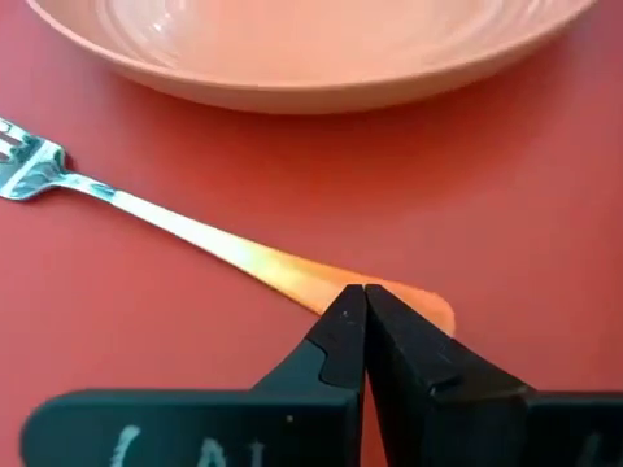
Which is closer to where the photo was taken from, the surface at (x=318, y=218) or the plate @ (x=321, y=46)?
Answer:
surface at (x=318, y=218)
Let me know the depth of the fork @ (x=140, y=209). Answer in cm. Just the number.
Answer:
15.4
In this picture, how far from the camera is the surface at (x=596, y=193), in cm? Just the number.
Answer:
13.4
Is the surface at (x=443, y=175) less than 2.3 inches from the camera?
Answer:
no
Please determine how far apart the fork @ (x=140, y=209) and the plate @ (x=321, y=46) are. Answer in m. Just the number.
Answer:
0.100
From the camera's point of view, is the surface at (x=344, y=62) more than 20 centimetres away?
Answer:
no
